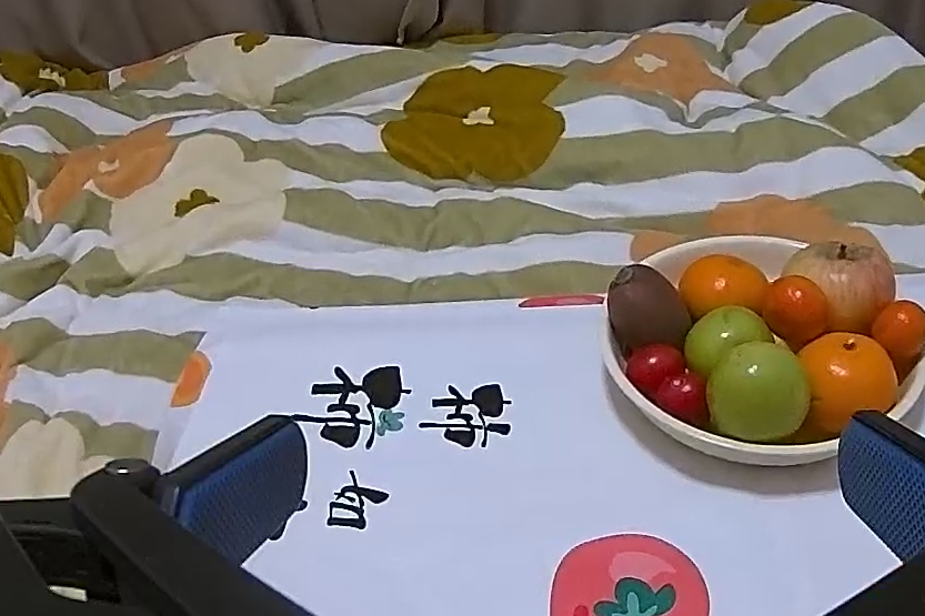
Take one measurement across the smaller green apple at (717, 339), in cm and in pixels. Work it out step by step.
Physical size ~ 4.8 cm
Edge pixels: (686, 358), (759, 315)
Size in pixels = sqrt((759 - 686)**2 + (358 - 315)**2) = 85 px
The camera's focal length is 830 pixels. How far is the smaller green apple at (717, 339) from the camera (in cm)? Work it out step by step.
Distance = focal length * physical size / size in pixels = 830 * 4.8 / 85 = 46.9 cm
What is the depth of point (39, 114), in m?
1.180
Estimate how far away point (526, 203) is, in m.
1.008
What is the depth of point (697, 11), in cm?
154.3
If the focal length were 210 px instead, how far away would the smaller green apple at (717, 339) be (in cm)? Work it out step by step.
Distance = focal length * physical size / size in pixels = 210 * 4.8 / 85 = 11.9 cm
